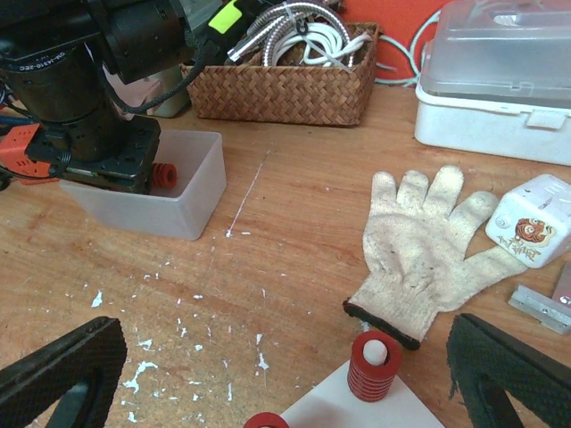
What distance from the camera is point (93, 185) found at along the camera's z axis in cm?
33.8

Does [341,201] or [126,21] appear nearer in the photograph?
[126,21]

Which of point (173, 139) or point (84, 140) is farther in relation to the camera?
point (173, 139)

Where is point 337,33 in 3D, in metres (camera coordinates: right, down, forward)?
(0.074, -0.241, 0.465)

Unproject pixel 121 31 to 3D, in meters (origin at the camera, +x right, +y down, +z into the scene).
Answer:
(-0.107, -0.121, 0.229)

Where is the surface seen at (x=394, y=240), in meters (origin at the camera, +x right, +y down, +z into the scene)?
(0.112, 0.028, 0.344)

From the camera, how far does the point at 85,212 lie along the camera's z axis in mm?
423

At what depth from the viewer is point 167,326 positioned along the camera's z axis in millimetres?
309

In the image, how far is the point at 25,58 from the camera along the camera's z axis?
21.1 cm

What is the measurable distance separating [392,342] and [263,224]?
7.95 inches

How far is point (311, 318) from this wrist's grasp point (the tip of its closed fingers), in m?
0.21

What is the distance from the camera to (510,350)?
6.9cm

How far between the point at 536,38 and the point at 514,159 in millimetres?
137

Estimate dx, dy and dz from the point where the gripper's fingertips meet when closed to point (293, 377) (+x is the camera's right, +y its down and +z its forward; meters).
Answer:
(0.008, 0.096, 0.174)

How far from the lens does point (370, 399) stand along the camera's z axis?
0.23 metres

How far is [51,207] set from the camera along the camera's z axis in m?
0.44

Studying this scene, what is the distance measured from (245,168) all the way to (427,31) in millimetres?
353

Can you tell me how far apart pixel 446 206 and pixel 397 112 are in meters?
0.20

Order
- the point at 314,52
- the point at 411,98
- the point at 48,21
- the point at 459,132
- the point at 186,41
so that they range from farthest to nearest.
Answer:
the point at 411,98 > the point at 314,52 > the point at 459,132 > the point at 186,41 > the point at 48,21

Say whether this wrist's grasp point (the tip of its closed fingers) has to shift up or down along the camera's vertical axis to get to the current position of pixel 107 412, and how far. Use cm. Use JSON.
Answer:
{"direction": "down", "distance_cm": 1.8}

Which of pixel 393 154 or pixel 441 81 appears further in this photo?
pixel 393 154

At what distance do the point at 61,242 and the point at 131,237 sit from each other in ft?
0.28

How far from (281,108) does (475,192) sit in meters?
0.27

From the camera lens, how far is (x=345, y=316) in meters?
0.30

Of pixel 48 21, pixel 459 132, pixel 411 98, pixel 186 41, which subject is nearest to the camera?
pixel 48 21

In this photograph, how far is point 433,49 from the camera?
0.38m

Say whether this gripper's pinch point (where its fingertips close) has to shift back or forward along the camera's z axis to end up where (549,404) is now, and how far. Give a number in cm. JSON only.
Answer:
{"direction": "back", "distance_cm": 3.6}
